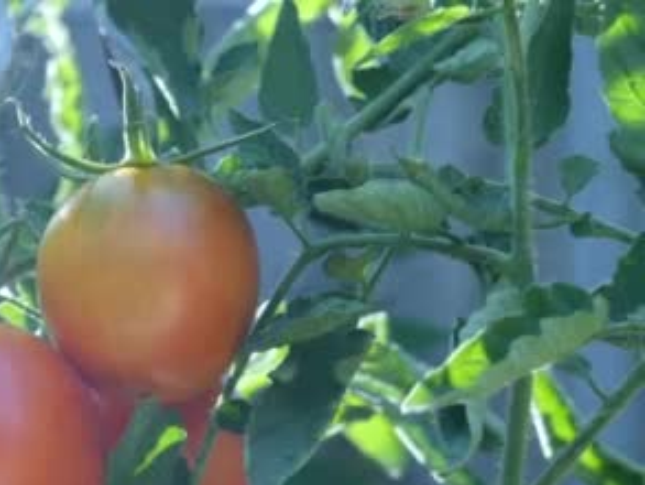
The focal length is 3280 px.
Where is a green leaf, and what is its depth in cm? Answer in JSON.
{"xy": [514, 347], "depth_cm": 69.7}
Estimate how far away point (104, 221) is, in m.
0.761
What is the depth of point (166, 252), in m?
0.754
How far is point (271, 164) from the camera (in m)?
0.766
